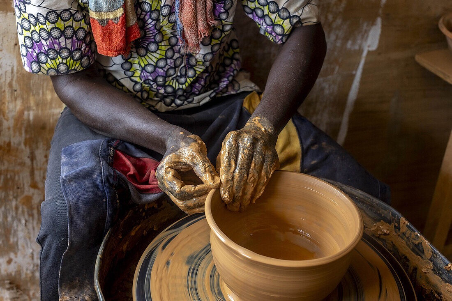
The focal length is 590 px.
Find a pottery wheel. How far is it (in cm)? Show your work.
Pixel: (203, 281)
Edge pixels: (139, 263), (408, 279)
Size in pixels = sqrt((408 - 139)^2 + (279 - 263)^2) = 269 px
Actual size ≈ 42.1 cm
Depth = focal length * actual size / size in pixels = 590 * 42.1 / 269 = 92.3 cm
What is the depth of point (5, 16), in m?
1.220
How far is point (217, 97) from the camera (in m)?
1.240
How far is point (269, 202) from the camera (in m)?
0.957
